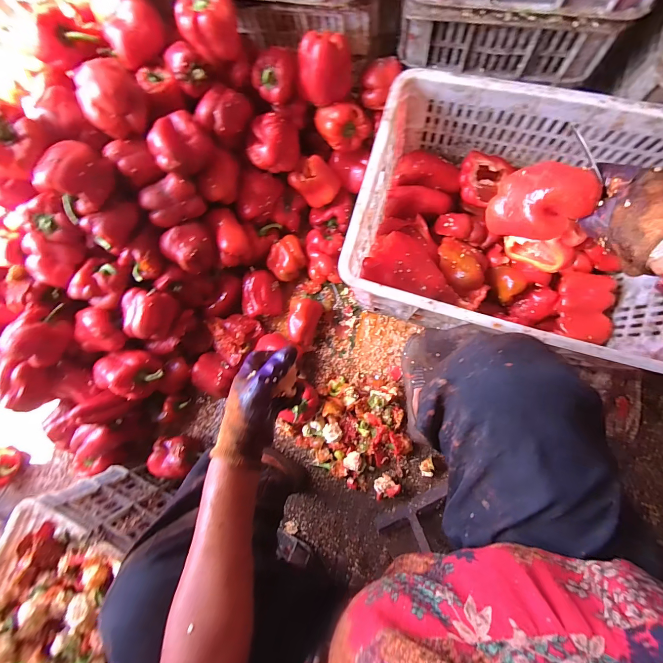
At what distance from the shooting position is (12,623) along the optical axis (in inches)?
19.77

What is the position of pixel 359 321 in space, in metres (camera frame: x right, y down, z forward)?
(0.069, -0.024, 0.786)

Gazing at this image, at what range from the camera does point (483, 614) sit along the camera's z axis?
0.795 feet

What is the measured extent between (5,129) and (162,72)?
0.27m

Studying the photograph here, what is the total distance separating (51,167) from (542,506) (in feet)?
2.61

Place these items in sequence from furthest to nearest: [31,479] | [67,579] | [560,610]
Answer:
[31,479], [67,579], [560,610]

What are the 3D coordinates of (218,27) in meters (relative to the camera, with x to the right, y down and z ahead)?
(-0.179, -0.480, 0.516)

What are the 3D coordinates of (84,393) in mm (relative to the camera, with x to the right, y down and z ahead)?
(-527, 133, 695)

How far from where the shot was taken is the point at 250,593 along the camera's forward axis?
0.34m

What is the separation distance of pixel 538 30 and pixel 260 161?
0.50m

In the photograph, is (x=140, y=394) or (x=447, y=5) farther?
(x=140, y=394)

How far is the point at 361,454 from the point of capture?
2.437 ft

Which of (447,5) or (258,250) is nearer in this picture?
(447,5)

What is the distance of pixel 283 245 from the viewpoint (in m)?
0.74

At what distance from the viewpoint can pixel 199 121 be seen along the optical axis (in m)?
0.59

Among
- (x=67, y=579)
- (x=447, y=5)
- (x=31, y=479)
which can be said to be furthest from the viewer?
(x=31, y=479)

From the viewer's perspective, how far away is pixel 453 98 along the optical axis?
52.6cm

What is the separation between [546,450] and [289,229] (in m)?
0.66

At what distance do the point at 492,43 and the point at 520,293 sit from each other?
1.429 ft

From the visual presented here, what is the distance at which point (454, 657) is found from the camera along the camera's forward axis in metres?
0.23

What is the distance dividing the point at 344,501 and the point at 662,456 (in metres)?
0.69

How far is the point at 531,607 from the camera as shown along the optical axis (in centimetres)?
23.5

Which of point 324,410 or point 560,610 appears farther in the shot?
point 324,410
